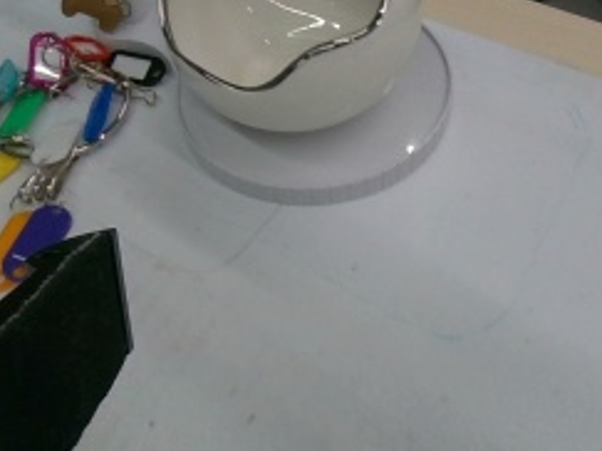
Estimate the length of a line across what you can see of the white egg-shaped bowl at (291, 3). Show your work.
Physical span ≈ 12.7 cm
Edge pixels: (164, 30), (419, 30)
Apparent span = 419 − 164 = 255 px
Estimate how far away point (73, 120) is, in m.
0.338
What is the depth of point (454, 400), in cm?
23.7
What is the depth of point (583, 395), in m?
0.236
